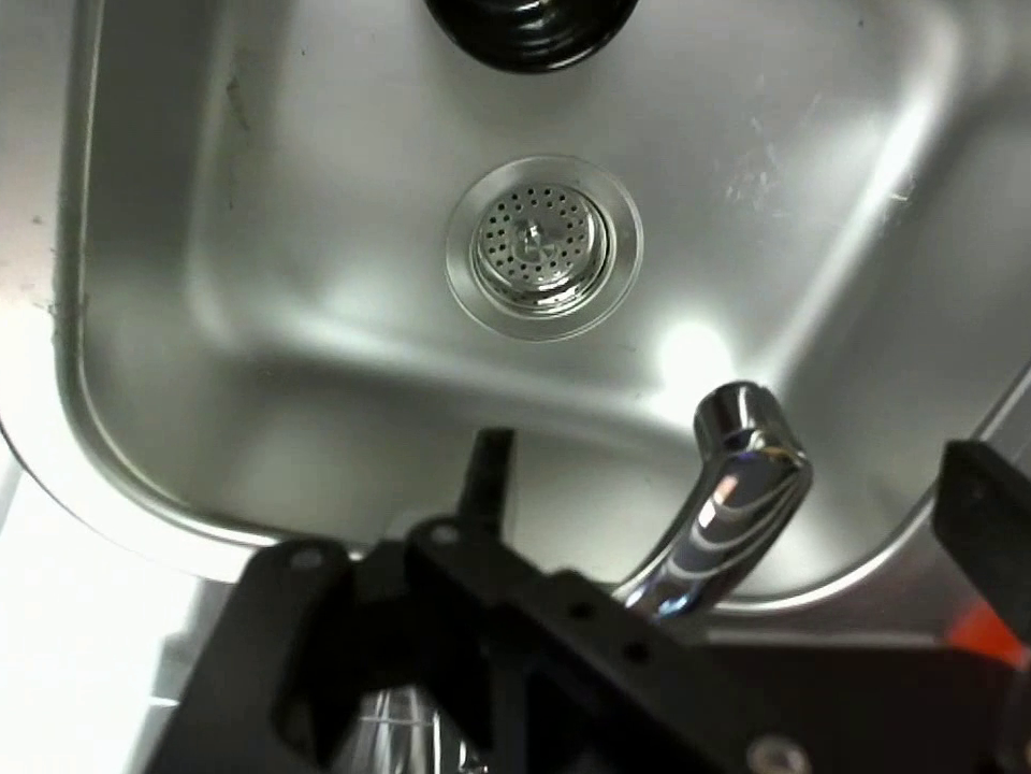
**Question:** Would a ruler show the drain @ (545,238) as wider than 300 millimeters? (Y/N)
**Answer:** N

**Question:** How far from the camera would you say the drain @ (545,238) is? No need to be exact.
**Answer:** 48 centimeters

